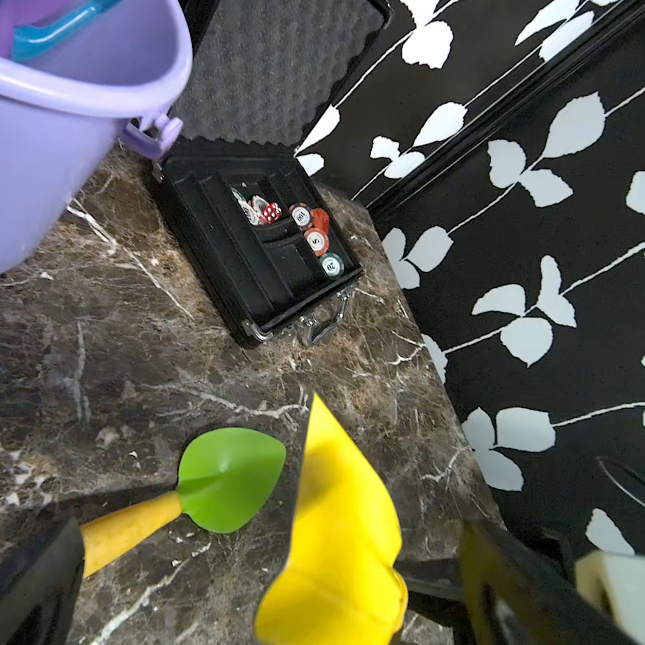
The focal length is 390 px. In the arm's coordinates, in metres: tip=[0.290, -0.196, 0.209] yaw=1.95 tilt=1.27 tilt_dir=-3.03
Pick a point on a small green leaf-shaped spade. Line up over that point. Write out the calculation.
Small green leaf-shaped spade: at (230, 478)
Spot straight below the gripper: (30, 606)
Error right in the image ≈ 0.117 m
Error up in the image ≈ 0.087 m
Image right, in the arm's axes = (cos(yaw), sin(yaw)) = (cos(1.95), sin(1.95)) = (-0.370, 0.929)
Image up, in the arm's axes = (-sin(yaw), cos(yaw)) = (-0.929, -0.370)
Move = error right × image right + error up × image up = 0.117 × (-0.370, 0.929) + 0.087 × (-0.929, -0.370) = (-0.124, 0.077) m
New position = tip + move = (0.290, -0.196) + (-0.124, 0.077) = (0.166, -0.119) m
Length of the move = √((-0.124)² + 0.077²) = 0.146 m
Lined up before moving (within 0.02 m)? 0.146 ≥ 0.02, so no
